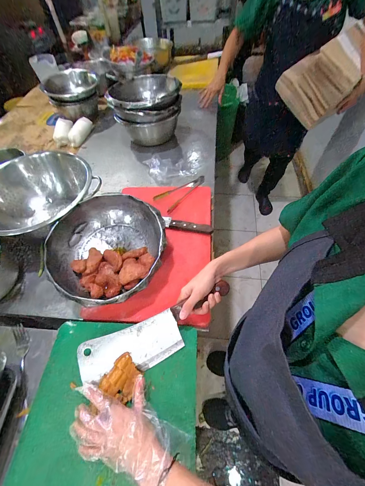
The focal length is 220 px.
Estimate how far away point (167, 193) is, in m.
0.702
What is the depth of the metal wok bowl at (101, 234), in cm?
53.5
